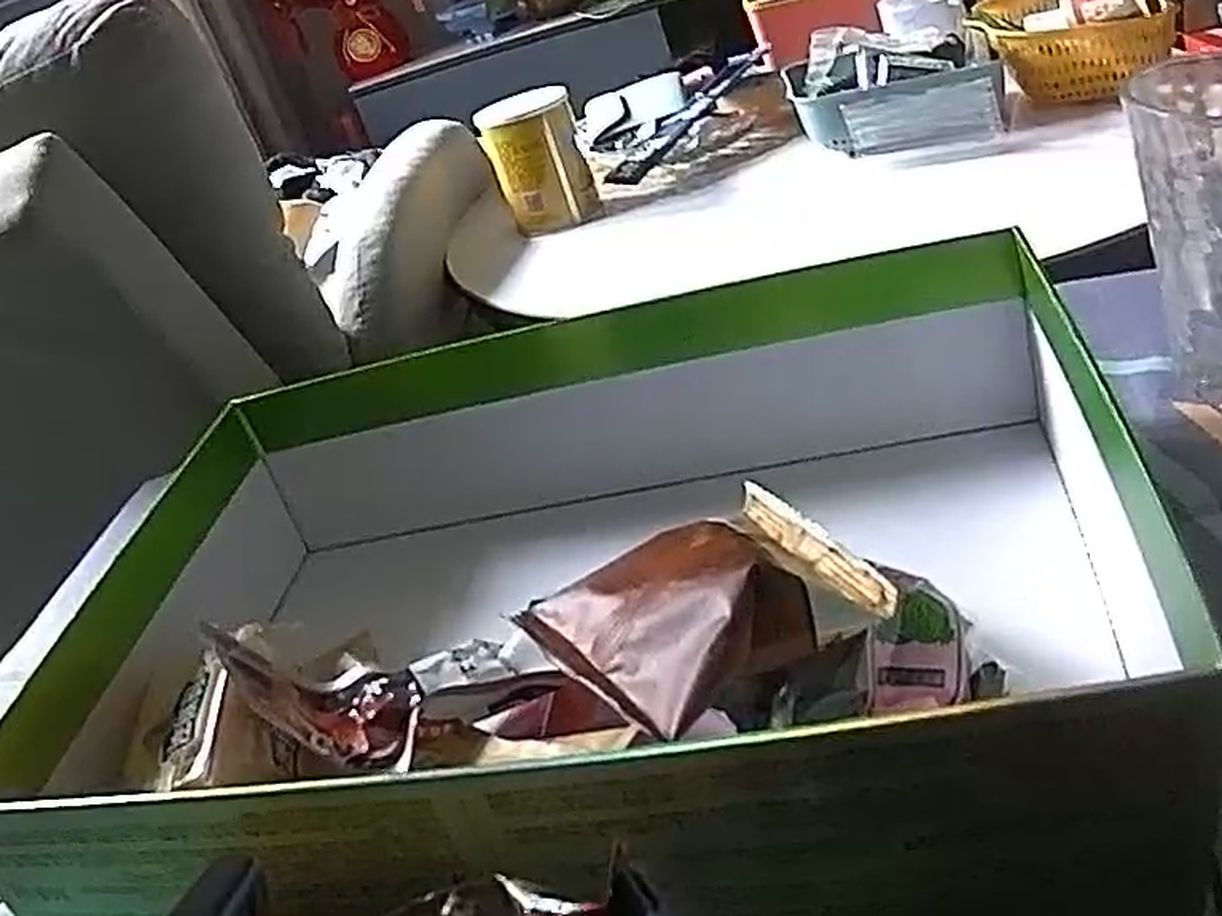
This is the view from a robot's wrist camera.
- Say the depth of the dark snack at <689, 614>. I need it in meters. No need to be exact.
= 0.24
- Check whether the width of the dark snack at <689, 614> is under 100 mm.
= Yes
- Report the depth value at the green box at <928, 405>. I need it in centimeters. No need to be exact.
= 35
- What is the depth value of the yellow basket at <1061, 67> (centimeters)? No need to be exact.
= 84
